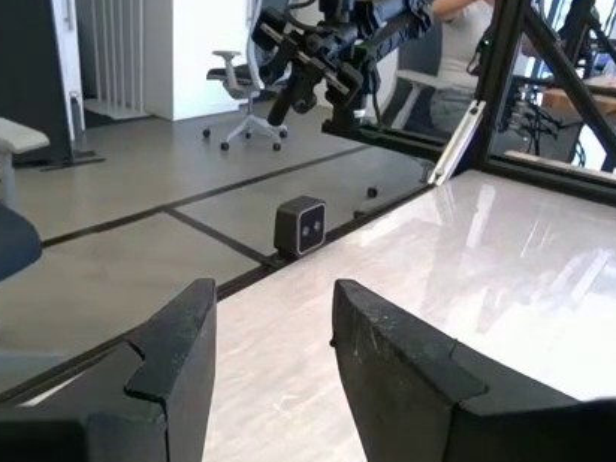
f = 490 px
camera range to the point at (x=103, y=175): 2.7 metres
depth order the point at (x=592, y=205) vs the point at (x=126, y=461) - farther: the point at (x=592, y=205)
nearer item, the point at (x=183, y=151) vs the point at (x=228, y=42): the point at (x=183, y=151)
measured depth of the point at (x=93, y=186): 2.6 metres
spatial distance the point at (x=592, y=205) to the point at (x=93, y=186): 2.5 metres
the point at (x=431, y=78) camera depth: 2.6 metres
